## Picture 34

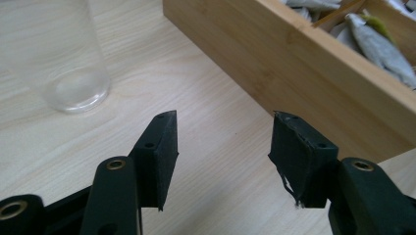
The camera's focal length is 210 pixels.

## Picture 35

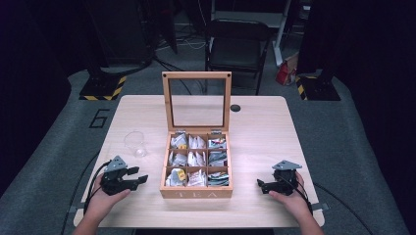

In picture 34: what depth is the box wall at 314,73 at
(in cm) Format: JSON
{"estimate_cm": 12.9}
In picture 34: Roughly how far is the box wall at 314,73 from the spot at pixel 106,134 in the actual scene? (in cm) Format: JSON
{"estimate_cm": 14.6}
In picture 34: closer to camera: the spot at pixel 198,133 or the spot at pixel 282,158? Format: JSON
{"estimate": "spot at pixel 282,158"}
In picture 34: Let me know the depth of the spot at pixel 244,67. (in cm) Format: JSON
{"estimate_cm": 17.6}
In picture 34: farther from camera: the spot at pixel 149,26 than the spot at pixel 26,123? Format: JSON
{"estimate": true}
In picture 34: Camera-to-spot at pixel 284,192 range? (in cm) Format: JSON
{"estimate_cm": 14.8}
